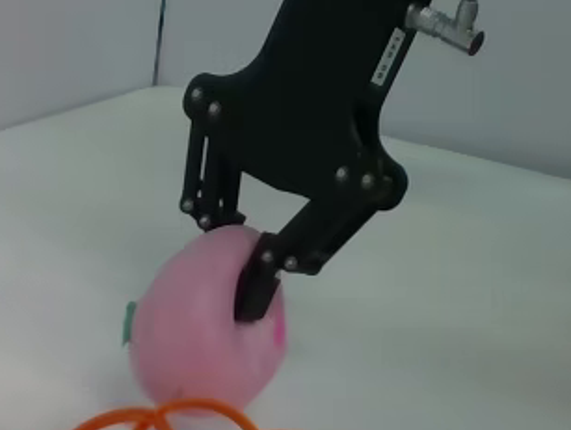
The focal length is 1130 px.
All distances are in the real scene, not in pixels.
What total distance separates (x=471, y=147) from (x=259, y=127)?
1.687ft

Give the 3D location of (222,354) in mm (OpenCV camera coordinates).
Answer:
(-22, 48, 386)

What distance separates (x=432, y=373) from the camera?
0.497m

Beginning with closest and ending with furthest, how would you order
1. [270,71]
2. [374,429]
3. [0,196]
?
[270,71]
[374,429]
[0,196]

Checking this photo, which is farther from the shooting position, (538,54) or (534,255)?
(538,54)

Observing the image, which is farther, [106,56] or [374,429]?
[106,56]

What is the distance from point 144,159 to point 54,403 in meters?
0.320

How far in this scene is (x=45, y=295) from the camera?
517mm

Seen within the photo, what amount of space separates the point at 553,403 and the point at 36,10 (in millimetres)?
429

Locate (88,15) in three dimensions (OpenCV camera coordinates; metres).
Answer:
(-0.138, -0.139, 0.795)

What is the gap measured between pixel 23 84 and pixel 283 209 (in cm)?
20.2

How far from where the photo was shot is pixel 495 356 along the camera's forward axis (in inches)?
20.62

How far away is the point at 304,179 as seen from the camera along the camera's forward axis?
0.362m

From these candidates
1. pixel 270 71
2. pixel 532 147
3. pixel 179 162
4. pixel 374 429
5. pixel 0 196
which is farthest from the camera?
pixel 532 147

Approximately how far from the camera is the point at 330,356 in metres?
0.499

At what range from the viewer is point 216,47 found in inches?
35.17

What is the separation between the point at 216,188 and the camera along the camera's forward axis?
0.394 m

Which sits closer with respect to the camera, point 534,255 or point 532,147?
point 534,255

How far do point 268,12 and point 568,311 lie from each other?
0.385 meters

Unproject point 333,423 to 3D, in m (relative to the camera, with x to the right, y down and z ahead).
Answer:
(0.019, 0.082, 0.444)

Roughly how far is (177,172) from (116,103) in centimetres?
16.2

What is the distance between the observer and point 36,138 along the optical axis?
29.13 inches

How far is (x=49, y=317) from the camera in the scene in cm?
49.7
